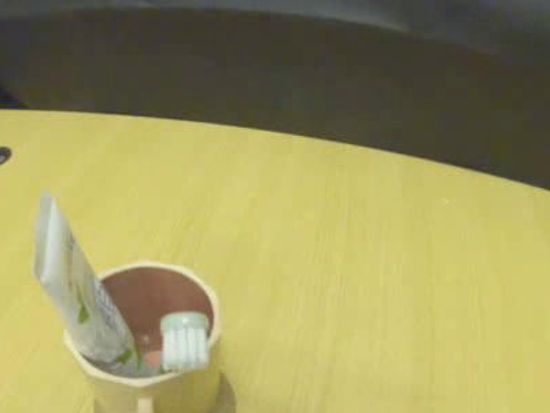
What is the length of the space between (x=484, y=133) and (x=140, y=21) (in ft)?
1.305

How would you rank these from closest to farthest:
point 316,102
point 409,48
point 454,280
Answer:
point 454,280 < point 409,48 < point 316,102

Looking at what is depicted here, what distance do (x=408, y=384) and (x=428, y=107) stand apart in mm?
322

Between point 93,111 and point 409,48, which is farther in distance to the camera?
point 93,111

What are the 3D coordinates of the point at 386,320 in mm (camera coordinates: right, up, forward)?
(82, -87, 297)

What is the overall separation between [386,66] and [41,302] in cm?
40.3

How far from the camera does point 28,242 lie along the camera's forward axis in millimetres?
327

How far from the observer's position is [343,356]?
0.886 ft

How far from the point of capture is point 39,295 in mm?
282

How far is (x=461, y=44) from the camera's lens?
0.382 m

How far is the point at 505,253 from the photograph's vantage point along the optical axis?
368 millimetres

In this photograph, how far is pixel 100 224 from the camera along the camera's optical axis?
13.91 inches

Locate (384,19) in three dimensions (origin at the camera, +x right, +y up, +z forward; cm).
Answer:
(11.7, 20.6, 38.7)

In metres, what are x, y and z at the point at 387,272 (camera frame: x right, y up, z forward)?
(0.090, -0.055, 0.336)

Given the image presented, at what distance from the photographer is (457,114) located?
0.442 meters

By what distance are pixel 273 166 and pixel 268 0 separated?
19.4 cm

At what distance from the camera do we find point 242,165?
0.445 m

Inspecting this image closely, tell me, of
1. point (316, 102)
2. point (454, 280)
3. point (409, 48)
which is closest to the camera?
point (454, 280)

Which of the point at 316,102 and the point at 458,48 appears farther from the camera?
the point at 316,102

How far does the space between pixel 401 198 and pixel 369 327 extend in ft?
0.564

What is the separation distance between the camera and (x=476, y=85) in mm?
410

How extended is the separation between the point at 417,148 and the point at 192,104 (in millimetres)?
268

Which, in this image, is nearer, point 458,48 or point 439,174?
point 458,48
